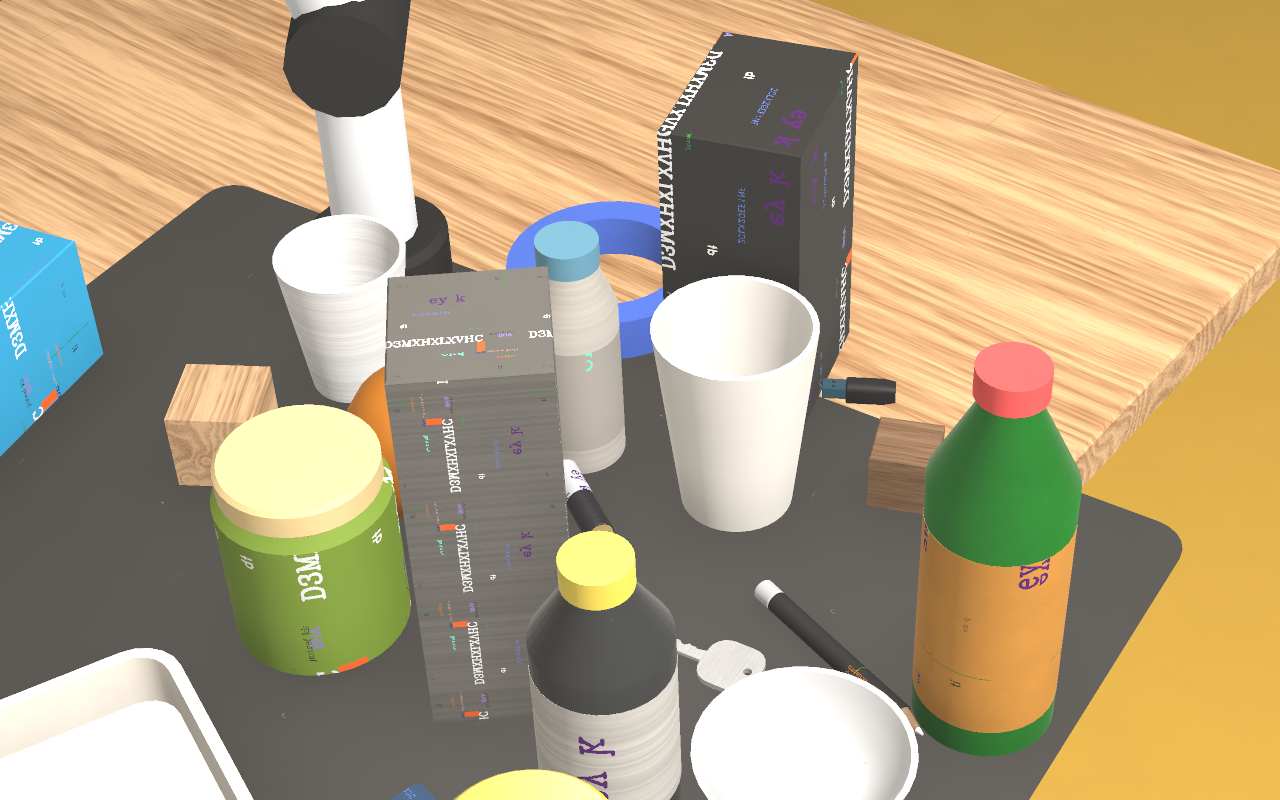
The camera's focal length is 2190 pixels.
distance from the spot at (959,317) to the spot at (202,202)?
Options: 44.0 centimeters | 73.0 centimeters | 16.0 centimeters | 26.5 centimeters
44.0 centimeters
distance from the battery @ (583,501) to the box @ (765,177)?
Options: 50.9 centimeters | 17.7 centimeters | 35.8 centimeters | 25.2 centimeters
17.7 centimeters
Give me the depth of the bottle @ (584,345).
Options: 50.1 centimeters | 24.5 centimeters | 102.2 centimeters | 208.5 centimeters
102.2 centimeters
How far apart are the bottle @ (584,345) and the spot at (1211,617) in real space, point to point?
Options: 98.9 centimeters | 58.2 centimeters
98.9 centimeters
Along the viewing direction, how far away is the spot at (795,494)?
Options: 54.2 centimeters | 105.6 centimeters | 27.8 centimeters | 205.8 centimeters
105.6 centimeters
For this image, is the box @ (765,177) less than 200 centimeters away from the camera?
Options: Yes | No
Yes
